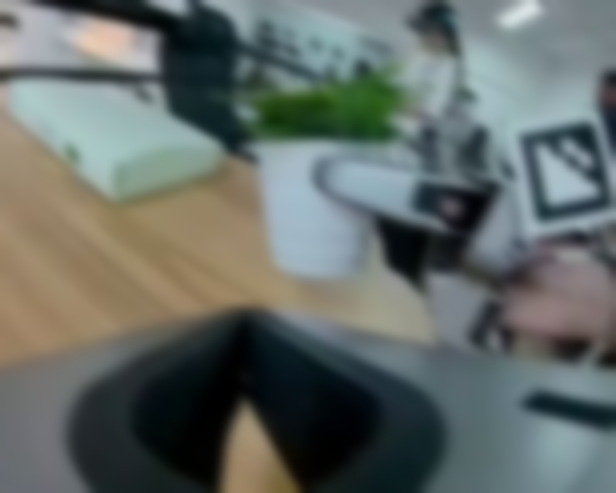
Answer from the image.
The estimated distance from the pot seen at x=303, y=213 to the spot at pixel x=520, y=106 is 236.1 inches.
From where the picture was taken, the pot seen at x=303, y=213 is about 9.3 inches away.
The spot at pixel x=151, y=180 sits 14.5 inches from the camera.
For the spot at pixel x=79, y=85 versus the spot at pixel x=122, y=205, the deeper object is the spot at pixel x=79, y=85.
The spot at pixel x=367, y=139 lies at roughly 9.0 inches from the camera.
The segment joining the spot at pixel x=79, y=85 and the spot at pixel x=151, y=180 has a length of 11.5 inches.
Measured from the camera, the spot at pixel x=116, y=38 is 182.4 inches away.
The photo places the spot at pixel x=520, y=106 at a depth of 178.4 inches.
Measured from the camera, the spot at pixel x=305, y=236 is 9.7 inches away.
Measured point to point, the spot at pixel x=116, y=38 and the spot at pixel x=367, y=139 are 285.0 inches apart.
